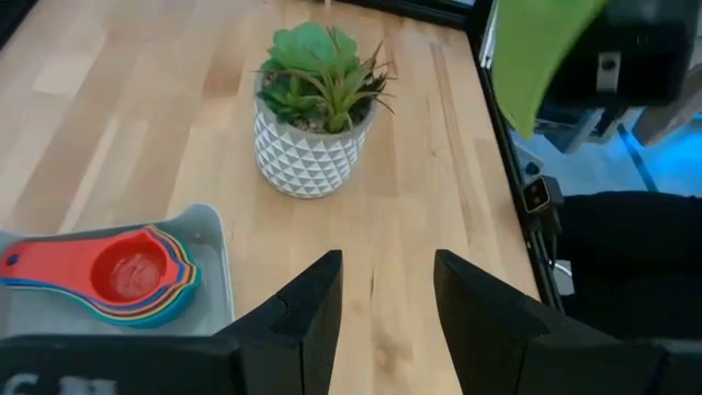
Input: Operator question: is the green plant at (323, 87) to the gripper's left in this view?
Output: yes
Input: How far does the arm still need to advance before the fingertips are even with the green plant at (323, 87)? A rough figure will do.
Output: About 0.25 m along the axis.
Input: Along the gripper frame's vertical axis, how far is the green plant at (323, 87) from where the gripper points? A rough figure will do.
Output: Move the gripper 0.04 m up.
